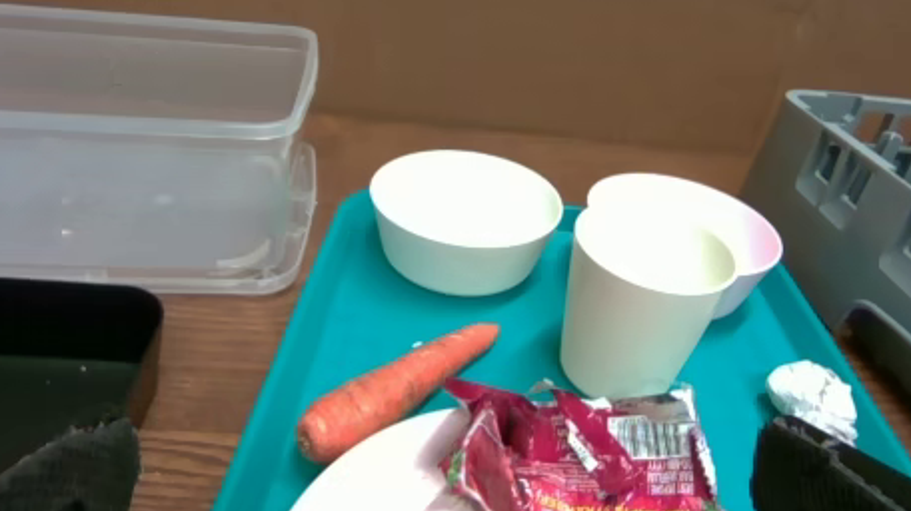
The estimated width of the carrot is 22 millimeters.
The carrot lies at roughly 286 millimeters from the camera.
